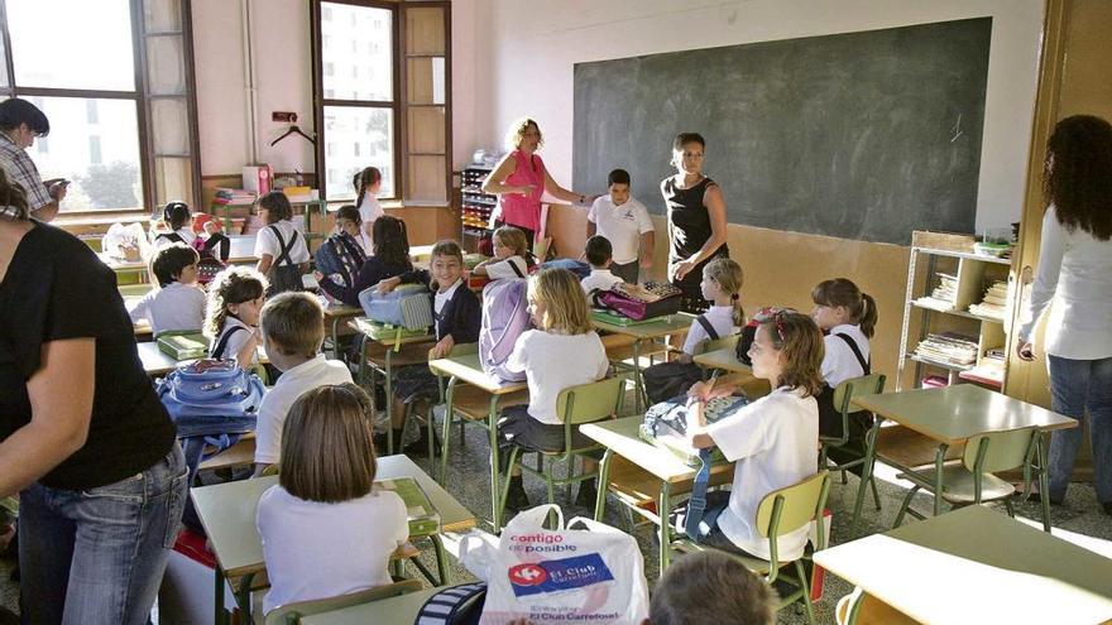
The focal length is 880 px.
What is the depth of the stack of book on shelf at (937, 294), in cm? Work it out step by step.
Opposite edges: (915, 301), (956, 301)
True span ~ 23.1 cm
Apparent span = 956 - 915 = 41 px
Depth = focal length * true span / apparent span = 880 * 23.1 / 41 = 495.8 cm
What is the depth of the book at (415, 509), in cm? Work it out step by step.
Opposite edges: (393, 478), (432, 535)
True span ~ 17.7 cm
Apparent span = sqrt((432 - 393)**2 + (535 - 478)**2) = 69 px
Depth = focal length * true span / apparent span = 880 * 17.7 / 69 = 225.7 cm
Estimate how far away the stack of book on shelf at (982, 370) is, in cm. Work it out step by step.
Opposite edges: (959, 372), (1005, 372)
True span ~ 24.8 cm
Apparent span = 1005 - 959 = 46 px
Depth = focal length * true span / apparent span = 880 * 24.8 / 46 = 474.4 cm
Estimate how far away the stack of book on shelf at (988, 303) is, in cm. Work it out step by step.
Opposite edges: (969, 306), (1007, 306)
True span ~ 20.2 cm
Apparent span = 1007 - 969 = 38 px
Depth = focal length * true span / apparent span = 880 * 20.2 / 38 = 467.8 cm
